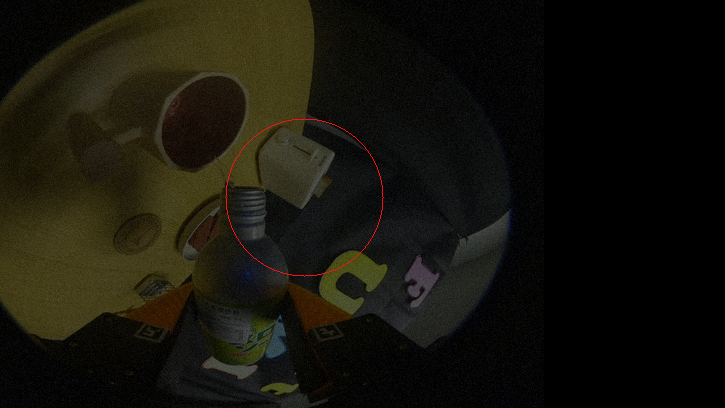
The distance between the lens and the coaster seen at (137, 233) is 228mm.
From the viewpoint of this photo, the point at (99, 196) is 141mm away.
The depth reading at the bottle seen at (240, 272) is 91mm.
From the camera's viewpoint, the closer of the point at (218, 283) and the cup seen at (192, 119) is the point at (218, 283).
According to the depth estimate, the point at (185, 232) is 337mm from the camera.
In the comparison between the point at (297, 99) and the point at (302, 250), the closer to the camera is the point at (297, 99).
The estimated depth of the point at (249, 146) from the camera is 402mm.
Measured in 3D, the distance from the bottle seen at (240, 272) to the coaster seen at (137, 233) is 233mm.
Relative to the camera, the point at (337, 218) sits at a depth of 744mm.
